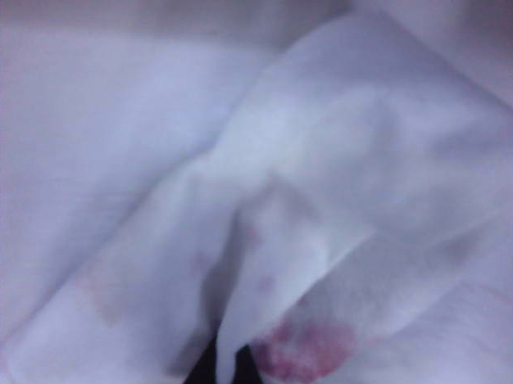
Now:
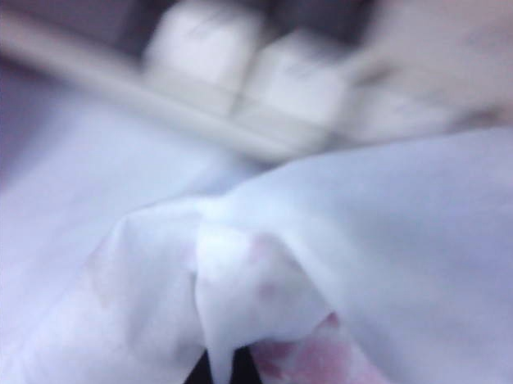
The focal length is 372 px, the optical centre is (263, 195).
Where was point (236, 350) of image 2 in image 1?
on the gripper
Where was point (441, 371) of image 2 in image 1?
out of view
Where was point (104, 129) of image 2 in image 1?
out of view
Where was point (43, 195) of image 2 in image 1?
out of view
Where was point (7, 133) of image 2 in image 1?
out of view
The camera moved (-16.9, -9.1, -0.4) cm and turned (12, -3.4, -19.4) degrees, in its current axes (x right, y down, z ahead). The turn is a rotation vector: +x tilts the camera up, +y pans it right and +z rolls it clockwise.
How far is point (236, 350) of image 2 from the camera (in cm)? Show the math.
Match in image 1: it moves with the camera, so can't triangulate
Estimated depth ~ 8.6 cm
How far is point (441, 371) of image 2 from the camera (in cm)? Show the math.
Match in image 1: out of view, so can't triangulate
Estimated depth ~ 10.9 cm
